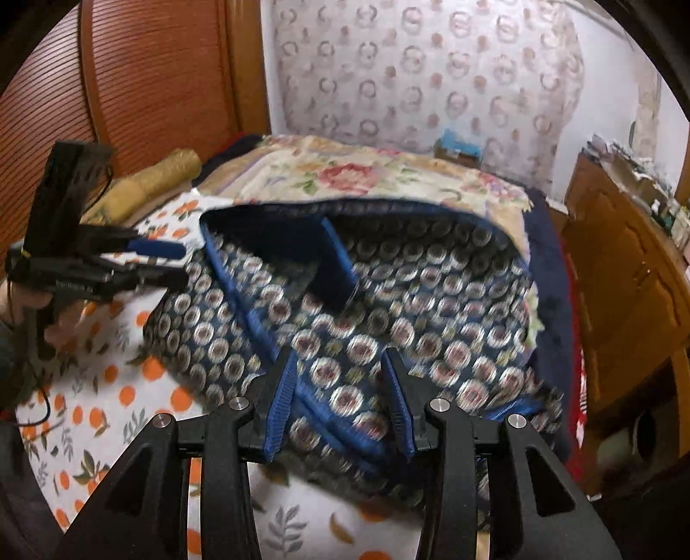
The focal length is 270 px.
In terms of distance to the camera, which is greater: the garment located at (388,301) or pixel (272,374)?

the garment located at (388,301)

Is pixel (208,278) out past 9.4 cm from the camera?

yes

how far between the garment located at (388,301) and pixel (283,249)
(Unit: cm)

8.8 cm

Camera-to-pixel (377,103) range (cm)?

159.3 cm

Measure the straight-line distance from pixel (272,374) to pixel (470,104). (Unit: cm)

198.9 cm

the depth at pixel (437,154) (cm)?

151.9 cm

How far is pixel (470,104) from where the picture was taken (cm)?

132.4 cm

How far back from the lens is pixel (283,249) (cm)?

19.8 cm

